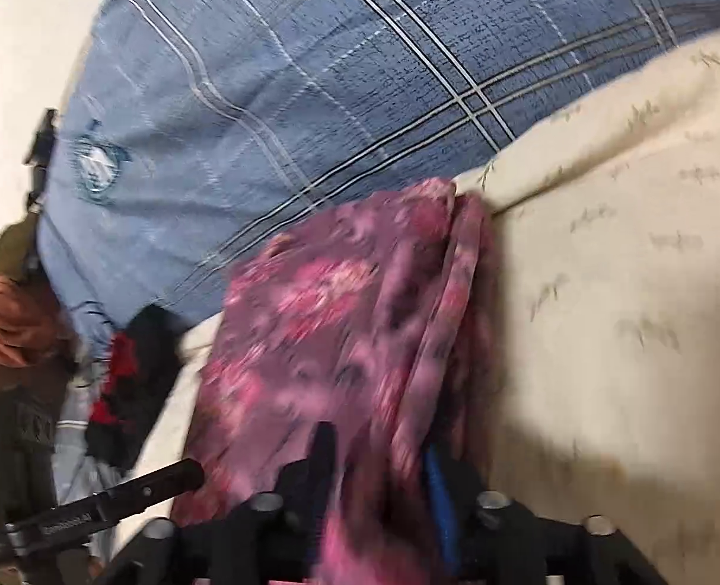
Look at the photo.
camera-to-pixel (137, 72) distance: 10.8 in.
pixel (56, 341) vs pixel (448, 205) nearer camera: Pixel (448, 205).
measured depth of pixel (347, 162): 10.6 in.
